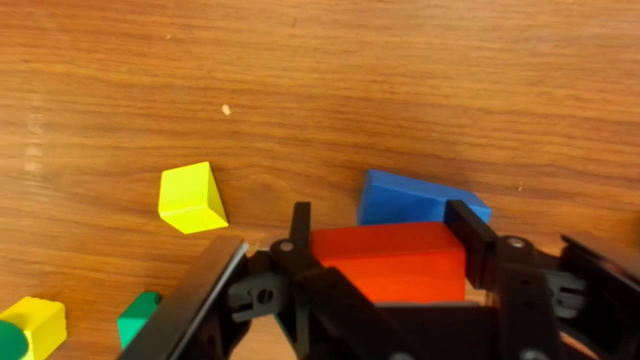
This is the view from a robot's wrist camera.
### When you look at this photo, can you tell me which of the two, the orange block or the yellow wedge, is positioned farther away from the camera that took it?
The yellow wedge

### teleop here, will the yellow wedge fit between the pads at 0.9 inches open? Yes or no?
No

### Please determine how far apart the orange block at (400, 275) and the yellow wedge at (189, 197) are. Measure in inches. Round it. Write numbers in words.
Five inches

